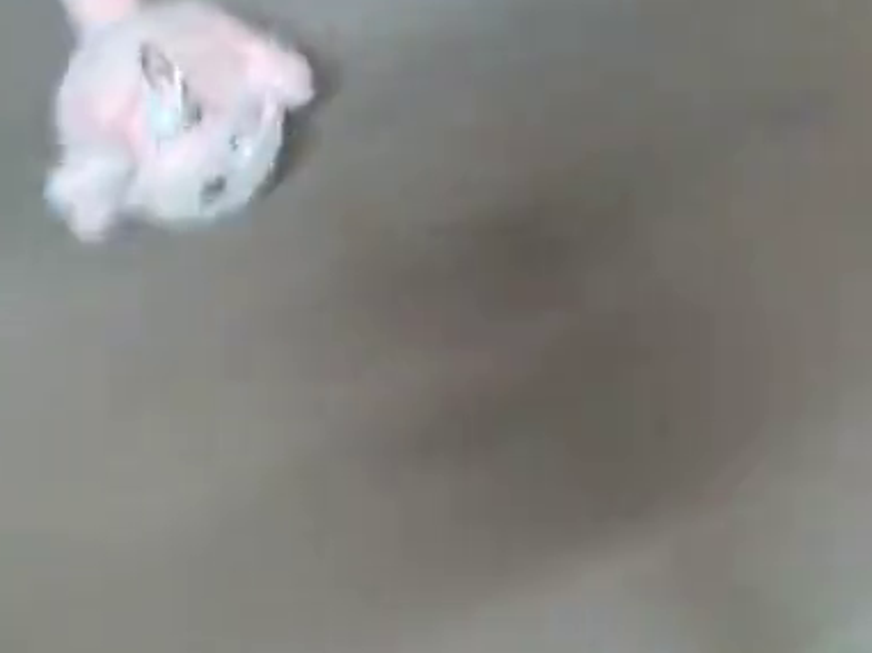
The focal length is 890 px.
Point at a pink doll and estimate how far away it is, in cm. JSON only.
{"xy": [175, 97], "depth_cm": 29.2}
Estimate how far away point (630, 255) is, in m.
0.429
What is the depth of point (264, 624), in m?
0.489
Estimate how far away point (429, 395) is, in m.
0.444
